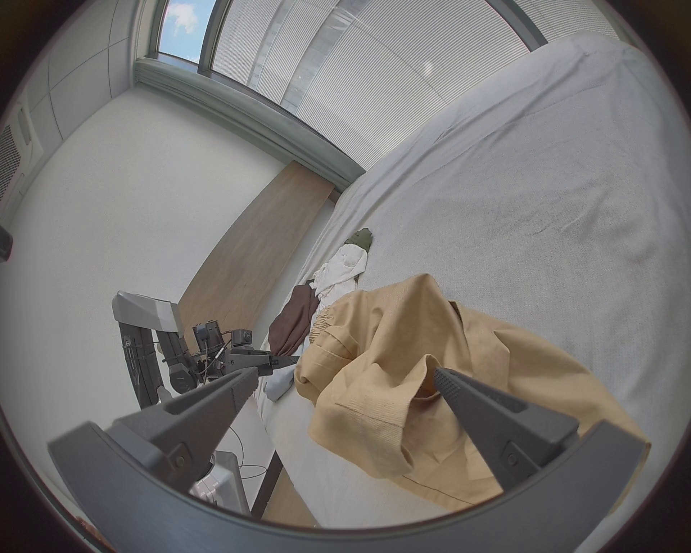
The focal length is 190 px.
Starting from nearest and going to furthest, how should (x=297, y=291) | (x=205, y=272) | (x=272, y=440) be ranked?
1. (x=272, y=440)
2. (x=297, y=291)
3. (x=205, y=272)

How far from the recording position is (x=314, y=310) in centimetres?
50.5

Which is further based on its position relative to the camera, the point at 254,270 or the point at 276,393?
the point at 254,270

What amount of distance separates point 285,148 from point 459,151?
4.002 feet

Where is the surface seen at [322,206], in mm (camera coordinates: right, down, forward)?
(-157, -504, 1271)

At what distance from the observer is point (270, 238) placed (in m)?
1.03

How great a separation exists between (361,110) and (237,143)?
3.114 ft

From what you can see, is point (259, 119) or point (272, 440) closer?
point (272, 440)

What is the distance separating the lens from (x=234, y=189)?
1.04m

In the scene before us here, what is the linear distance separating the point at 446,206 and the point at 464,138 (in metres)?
0.26

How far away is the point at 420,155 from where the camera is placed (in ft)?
1.78

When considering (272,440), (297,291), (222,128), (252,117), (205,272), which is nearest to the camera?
(272,440)

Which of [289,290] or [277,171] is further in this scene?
[277,171]

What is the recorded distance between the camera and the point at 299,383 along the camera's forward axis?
235 mm

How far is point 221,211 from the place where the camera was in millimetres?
970

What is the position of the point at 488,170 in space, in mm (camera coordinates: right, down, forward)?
(260, -193, 255)

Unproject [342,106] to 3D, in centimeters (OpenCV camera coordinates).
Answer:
(-1.1, -110.2, 94.5)

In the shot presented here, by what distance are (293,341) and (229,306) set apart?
56.7 cm

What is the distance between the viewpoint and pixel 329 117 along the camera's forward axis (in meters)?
1.04

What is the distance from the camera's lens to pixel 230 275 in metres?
0.88

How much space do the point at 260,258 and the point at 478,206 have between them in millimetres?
1002

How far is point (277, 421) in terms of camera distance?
0.40 m

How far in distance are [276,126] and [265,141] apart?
187mm
